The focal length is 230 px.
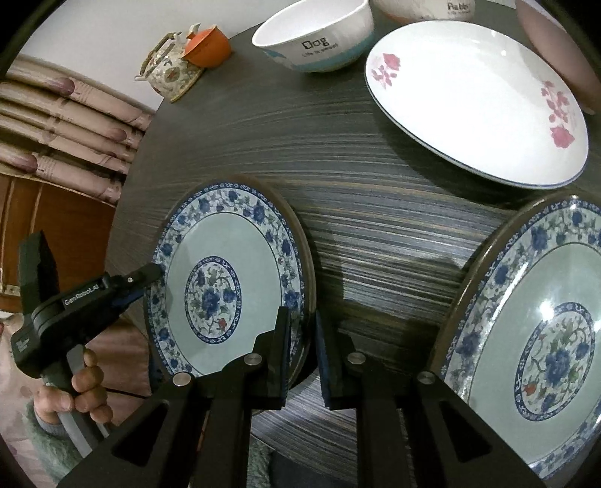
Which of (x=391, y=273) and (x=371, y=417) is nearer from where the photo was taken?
(x=371, y=417)

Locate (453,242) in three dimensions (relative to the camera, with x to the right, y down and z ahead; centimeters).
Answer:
(8.4, -0.7, 10.8)

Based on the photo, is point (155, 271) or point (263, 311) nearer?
point (263, 311)

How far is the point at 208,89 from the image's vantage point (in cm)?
27.7

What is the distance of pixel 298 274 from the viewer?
0.433 feet

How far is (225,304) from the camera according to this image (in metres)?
0.167

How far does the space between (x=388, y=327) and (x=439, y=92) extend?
0.539 ft

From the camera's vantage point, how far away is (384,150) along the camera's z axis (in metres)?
0.135

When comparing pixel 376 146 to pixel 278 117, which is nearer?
pixel 376 146

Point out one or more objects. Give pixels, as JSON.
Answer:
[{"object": "orange cup", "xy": [208, 44]}, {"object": "flowered teapot", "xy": [168, 68]}, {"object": "pink bowl", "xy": [556, 48]}]

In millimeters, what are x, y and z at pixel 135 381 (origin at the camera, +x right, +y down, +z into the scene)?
(-891, 675, 845)

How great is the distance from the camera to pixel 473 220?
10.3cm

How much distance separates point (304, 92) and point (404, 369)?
0.235 metres

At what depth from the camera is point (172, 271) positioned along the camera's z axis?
0.203 m

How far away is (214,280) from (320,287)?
0.290 feet

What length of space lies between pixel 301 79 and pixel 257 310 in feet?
0.722

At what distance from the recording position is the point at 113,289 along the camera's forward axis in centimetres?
14.1

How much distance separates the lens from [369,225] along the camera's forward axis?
13.4 cm
